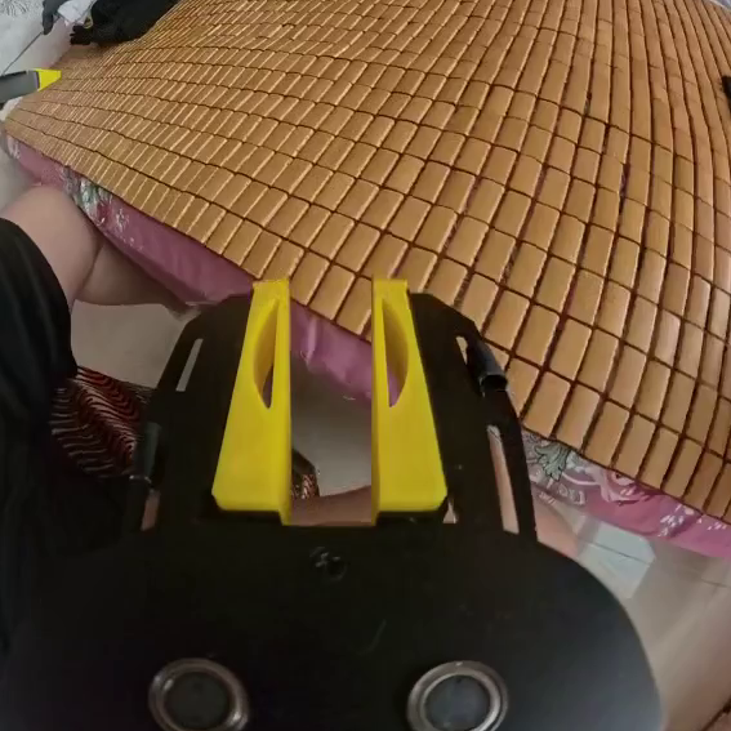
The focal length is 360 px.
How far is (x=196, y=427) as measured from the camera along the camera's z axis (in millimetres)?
72

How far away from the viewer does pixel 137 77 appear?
40.4 centimetres

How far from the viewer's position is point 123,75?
420mm

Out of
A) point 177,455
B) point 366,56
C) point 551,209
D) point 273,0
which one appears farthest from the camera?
point 273,0

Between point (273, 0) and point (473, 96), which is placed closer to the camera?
point (473, 96)

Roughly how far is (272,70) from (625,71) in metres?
0.430

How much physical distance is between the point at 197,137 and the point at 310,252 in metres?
0.232

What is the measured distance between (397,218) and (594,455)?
0.734ft

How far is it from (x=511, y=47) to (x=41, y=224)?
0.658 m

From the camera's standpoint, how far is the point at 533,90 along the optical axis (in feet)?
0.875

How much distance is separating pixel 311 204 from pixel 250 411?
0.255m

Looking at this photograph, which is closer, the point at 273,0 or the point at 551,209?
the point at 551,209

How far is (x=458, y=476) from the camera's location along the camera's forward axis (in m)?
0.069

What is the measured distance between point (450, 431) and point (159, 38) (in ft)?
2.752

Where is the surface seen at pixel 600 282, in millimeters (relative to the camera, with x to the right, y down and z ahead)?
(173, -51, 233)

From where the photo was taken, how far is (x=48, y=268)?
13.29 inches

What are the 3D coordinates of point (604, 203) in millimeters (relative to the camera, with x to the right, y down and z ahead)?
(197, -118, 240)

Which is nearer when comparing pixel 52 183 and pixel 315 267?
pixel 315 267

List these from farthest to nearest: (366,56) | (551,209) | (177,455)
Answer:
(366,56) → (551,209) → (177,455)

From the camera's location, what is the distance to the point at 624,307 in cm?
22.7

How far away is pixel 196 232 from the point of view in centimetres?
30.1

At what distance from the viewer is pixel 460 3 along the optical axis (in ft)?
1.046

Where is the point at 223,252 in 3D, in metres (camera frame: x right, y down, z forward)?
(-0.125, -0.096, 0.292)
